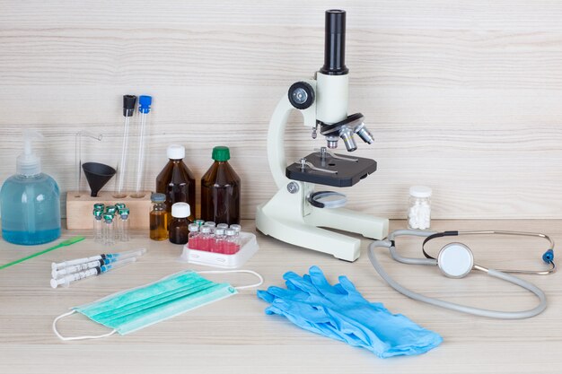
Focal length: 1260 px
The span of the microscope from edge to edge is 0.15 m.
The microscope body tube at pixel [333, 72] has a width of 0.04 m.
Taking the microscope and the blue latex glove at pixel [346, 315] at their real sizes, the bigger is the microscope.
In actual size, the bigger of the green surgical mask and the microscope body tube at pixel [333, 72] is the green surgical mask.
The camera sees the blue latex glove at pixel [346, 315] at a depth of 1.58 m.
